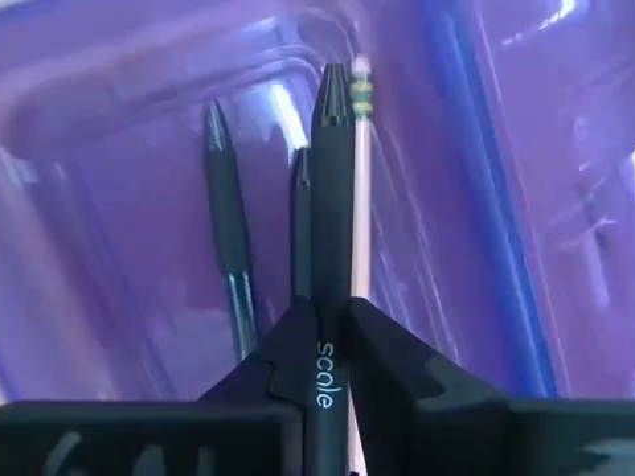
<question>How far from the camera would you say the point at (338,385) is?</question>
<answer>About 9.7 cm.</answer>
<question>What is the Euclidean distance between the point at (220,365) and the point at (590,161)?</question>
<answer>About 15.9 cm.</answer>
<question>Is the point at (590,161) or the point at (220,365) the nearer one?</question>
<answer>The point at (220,365).</answer>
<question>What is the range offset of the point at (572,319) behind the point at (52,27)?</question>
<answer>About 5.3 cm.</answer>
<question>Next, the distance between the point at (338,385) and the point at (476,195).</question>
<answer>About 9.5 cm.</answer>
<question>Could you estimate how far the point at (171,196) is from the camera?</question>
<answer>About 13.9 cm.</answer>
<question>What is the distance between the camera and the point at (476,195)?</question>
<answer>About 15.9 cm.</answer>
